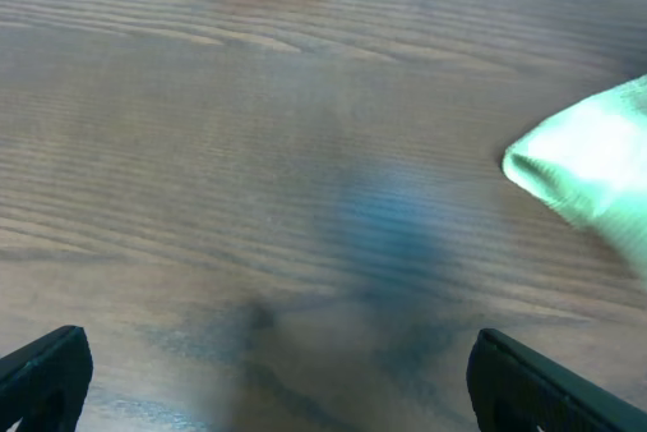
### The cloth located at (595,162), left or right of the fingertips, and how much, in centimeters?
19.3 cm to the right.

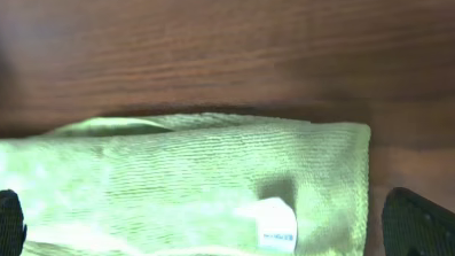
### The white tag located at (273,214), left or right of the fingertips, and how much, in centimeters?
3.7 cm to the right.

